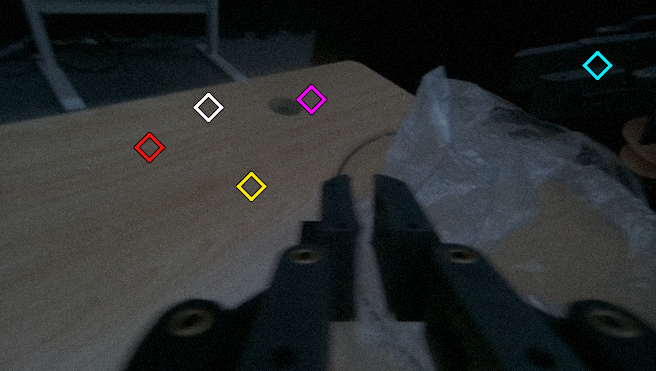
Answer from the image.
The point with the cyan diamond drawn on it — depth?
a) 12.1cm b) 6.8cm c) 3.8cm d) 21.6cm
d) 21.6cm

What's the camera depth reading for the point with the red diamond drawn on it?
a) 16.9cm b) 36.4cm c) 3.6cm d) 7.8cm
b) 36.4cm

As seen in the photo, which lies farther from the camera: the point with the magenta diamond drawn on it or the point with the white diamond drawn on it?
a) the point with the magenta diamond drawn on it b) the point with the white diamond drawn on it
a) the point with the magenta diamond drawn on it

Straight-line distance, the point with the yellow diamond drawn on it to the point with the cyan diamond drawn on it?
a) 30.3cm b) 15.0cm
a) 30.3cm

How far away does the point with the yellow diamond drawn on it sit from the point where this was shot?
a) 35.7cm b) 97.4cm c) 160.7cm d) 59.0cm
a) 35.7cm

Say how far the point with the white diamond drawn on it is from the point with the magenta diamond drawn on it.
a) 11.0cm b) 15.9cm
b) 15.9cm

